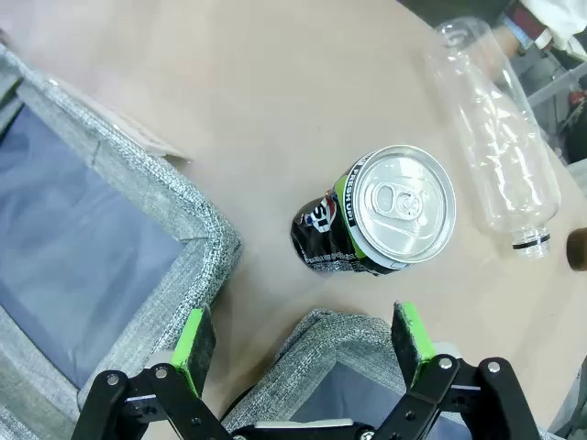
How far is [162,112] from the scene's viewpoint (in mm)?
258

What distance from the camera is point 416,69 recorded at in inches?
11.84

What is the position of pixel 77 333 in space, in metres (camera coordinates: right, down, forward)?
(-0.174, 0.084, 0.220)

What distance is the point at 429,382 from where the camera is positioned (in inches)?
3.35

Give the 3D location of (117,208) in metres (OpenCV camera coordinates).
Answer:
(-0.139, -0.016, 0.239)

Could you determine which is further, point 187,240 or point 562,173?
point 562,173

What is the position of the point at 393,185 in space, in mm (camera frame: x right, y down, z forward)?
(44, -19, 141)

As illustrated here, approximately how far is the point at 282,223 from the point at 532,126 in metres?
0.230

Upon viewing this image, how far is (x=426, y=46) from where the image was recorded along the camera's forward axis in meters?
0.308

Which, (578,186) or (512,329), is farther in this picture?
(578,186)

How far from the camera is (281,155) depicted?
26.8cm

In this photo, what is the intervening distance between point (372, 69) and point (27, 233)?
13.84 inches

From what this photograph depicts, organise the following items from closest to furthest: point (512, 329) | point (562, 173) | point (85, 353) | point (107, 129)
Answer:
point (107, 129) < point (85, 353) < point (512, 329) < point (562, 173)

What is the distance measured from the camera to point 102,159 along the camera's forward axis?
0.222m

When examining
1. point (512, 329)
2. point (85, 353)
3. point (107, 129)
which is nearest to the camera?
point (107, 129)

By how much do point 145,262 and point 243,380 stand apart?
0.119 metres

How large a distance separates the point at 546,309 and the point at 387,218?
0.303 meters

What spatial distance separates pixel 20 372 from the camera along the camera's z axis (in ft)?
0.630

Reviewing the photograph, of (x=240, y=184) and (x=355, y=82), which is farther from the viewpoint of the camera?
(x=355, y=82)

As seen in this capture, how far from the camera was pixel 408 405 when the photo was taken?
0.077 m

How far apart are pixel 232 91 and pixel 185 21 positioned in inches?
3.92

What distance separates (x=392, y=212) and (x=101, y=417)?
0.433 feet

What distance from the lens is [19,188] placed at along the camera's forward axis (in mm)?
225
